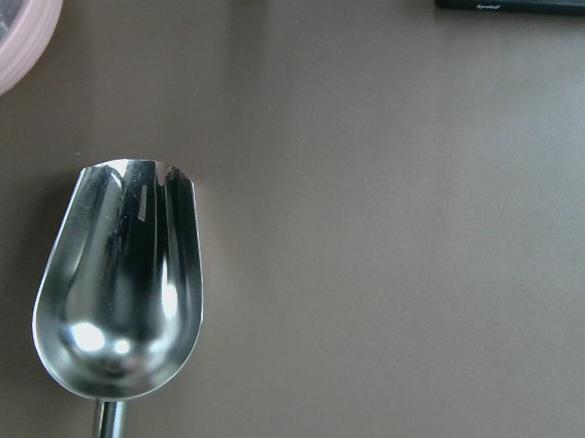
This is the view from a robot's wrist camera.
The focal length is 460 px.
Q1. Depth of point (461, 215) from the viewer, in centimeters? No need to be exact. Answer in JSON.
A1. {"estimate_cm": 33}

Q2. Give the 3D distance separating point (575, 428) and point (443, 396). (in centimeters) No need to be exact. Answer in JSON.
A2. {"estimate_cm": 11}

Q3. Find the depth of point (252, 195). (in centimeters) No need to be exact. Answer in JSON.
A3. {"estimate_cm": 32}

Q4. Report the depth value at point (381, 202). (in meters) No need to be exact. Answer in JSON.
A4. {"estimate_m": 0.33}

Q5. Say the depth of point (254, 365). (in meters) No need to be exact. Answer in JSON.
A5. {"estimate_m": 0.32}

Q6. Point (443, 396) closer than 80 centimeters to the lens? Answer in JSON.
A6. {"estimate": true}

